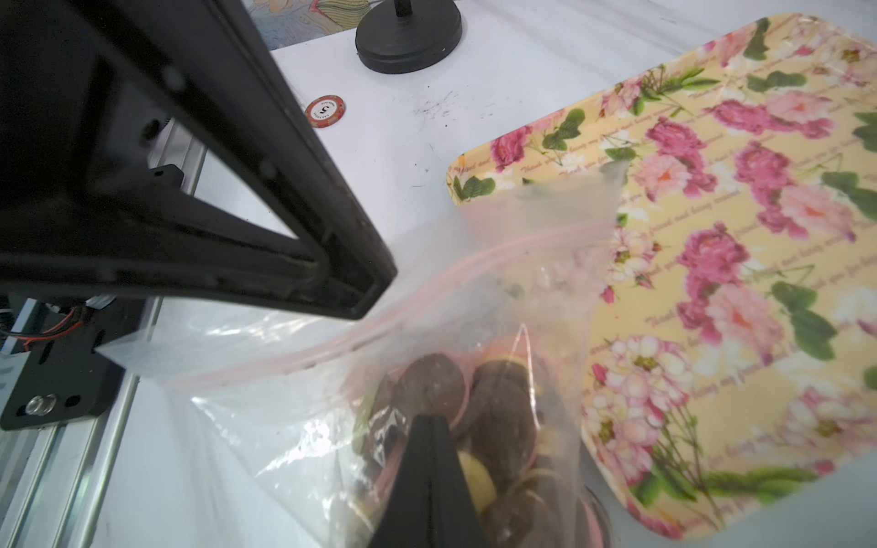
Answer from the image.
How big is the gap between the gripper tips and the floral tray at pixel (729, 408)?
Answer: Around 0.141 m, I'd say.
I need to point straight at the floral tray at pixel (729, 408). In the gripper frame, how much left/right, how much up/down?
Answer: The gripper should go 0.134 m to the right and 0.028 m down.
